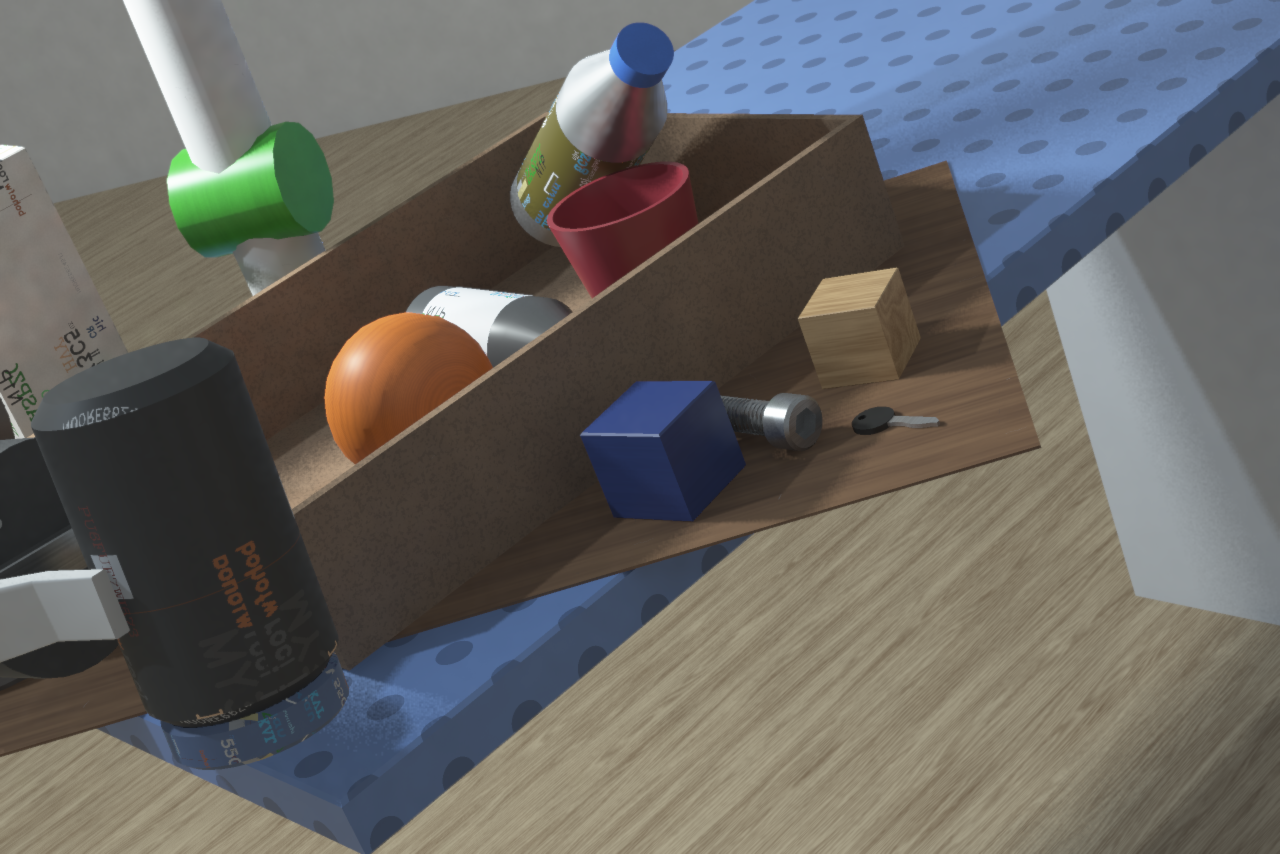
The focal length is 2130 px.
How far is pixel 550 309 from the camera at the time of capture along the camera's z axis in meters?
1.060

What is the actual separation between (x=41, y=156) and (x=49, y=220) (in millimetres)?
3840

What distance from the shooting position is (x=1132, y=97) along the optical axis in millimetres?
1179

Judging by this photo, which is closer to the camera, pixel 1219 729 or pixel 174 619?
pixel 174 619

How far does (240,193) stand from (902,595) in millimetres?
1162

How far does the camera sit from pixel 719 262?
1.021 metres

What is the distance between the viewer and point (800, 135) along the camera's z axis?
1107 mm

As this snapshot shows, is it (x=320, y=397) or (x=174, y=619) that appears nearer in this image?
(x=174, y=619)

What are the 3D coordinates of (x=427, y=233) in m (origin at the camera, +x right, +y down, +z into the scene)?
(-0.121, -0.110, 1.218)

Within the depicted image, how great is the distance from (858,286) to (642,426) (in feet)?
0.447

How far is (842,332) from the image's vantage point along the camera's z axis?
970 mm

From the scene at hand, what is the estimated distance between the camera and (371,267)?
3.923ft

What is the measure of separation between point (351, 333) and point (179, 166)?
0.133 m

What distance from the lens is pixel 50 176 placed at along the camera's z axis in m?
4.814

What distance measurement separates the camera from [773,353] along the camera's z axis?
1.044m

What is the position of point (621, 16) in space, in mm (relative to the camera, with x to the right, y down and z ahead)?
(-36, -807, 4197)

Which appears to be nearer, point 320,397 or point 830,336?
point 830,336

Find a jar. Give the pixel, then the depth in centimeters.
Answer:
(195, 550), 63.7 centimeters

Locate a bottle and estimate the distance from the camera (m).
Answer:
(595, 124), 1.085 m
